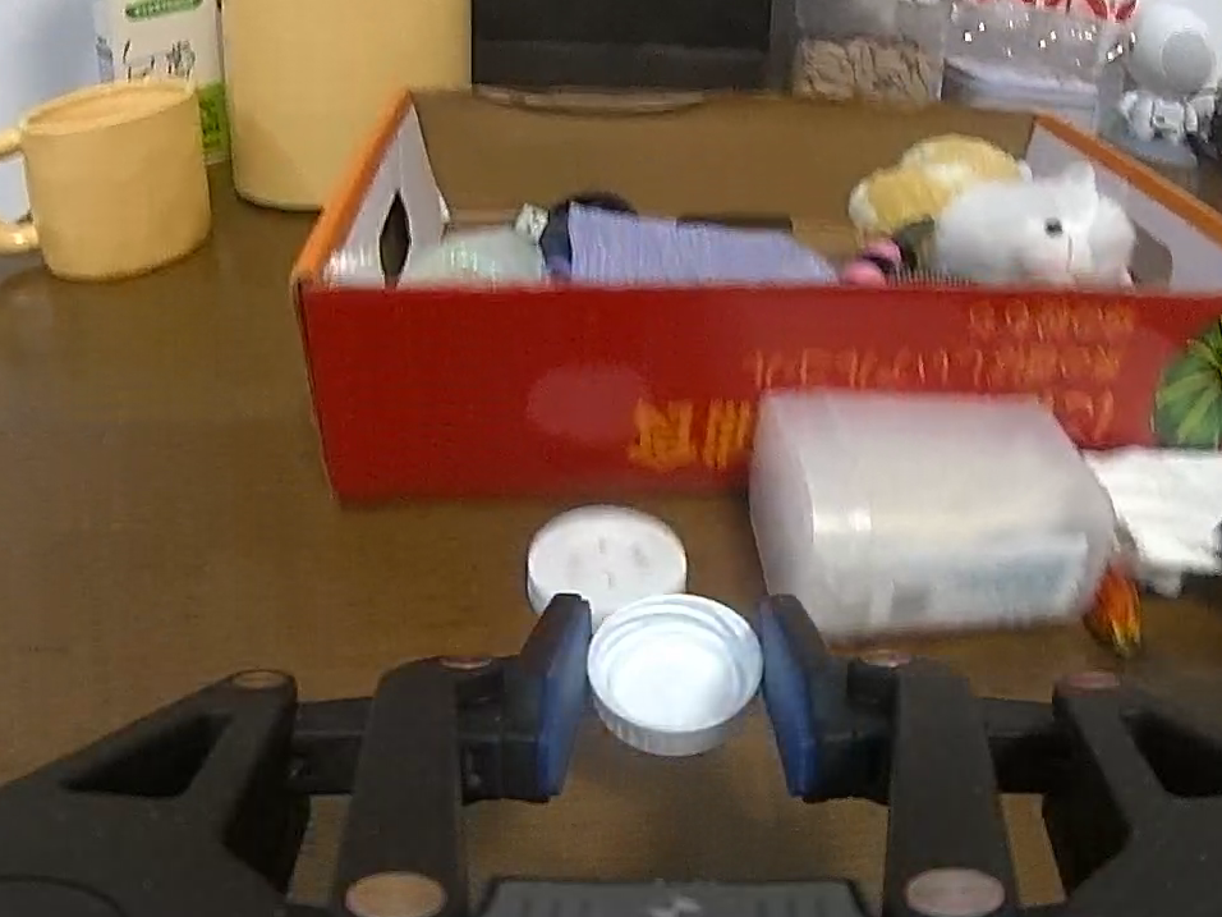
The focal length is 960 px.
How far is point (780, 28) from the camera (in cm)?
61.3
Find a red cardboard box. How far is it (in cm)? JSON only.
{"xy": [557, 400], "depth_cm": 25.2}
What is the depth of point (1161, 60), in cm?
67.5
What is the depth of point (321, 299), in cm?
22.7
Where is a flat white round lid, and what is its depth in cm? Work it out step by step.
Pixel: (605, 556)
Opposite edges: (527, 564), (687, 564)
Size in pixels = 687 - 527 = 160 px
True size ≈ 4.0 cm
Depth = focal length * true size / size in pixels = 960 * 4.0 / 160 = 24.0 cm
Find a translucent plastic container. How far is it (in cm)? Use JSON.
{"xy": [928, 516], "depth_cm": 21.8}
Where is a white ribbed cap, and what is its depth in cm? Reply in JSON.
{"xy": [675, 682], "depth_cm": 13.4}
